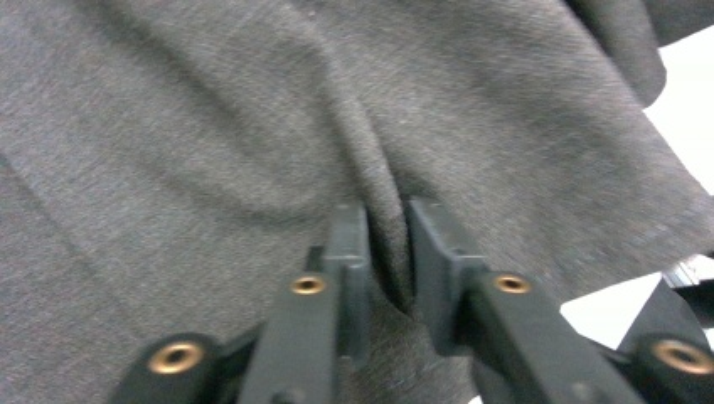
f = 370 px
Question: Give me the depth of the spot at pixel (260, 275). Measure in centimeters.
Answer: 10.4 centimeters

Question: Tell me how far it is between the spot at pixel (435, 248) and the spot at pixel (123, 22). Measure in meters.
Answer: 0.104 meters

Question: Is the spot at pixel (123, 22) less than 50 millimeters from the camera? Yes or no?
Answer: no

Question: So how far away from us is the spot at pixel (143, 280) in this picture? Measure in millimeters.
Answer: 98 millimeters

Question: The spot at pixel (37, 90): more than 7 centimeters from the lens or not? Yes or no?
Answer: yes

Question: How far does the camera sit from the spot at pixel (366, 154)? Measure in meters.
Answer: 0.103 meters

